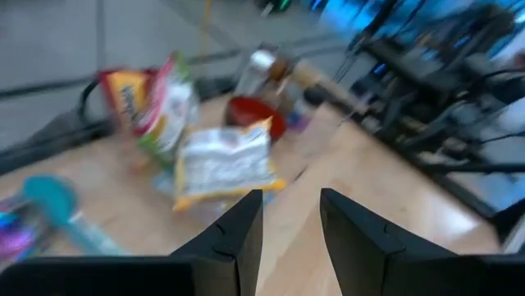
L/R offset from the fingertips to the packet near 223,167: Left by 6 centimetres.
gripper tip distance to the red bowl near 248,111: 40 centimetres.
